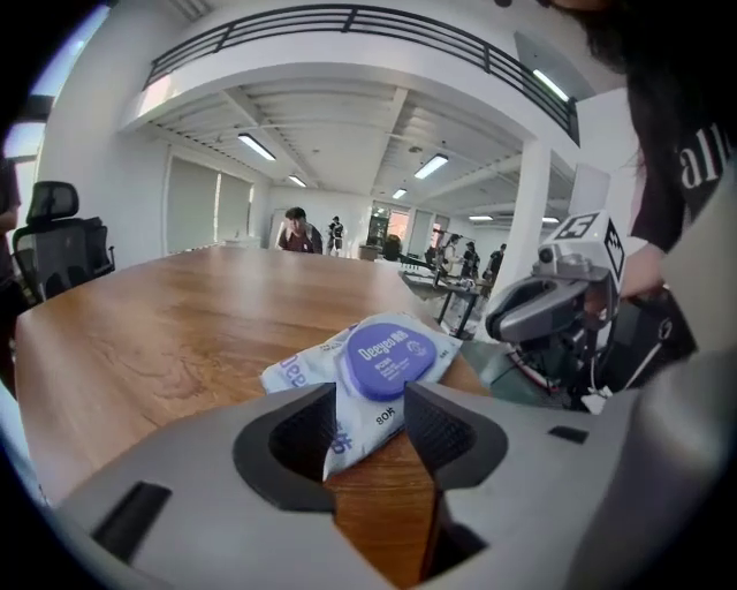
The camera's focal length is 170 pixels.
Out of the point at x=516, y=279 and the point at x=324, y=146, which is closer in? point at x=516, y=279
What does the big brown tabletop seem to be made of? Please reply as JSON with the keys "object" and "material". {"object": "tabletop", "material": "wood"}
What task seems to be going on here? Picking up a pack of wipes with a gripper
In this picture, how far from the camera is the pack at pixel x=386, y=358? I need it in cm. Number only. 15.5
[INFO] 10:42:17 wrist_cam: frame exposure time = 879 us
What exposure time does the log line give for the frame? The log gives an exposure time of 879 us.
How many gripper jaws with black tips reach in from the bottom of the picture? There are two gripper jaws with black tips.
